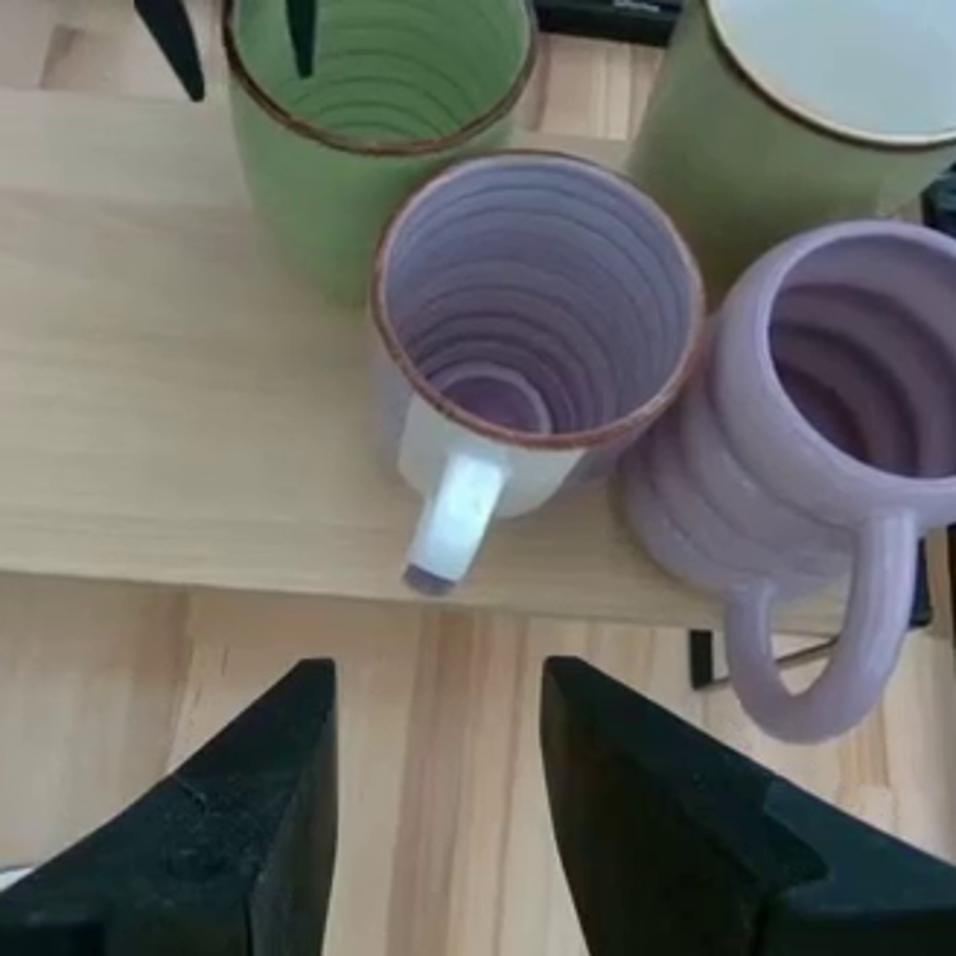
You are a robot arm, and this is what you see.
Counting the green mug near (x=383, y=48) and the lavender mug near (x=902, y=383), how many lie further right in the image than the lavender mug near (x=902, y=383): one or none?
none
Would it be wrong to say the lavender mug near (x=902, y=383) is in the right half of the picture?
no
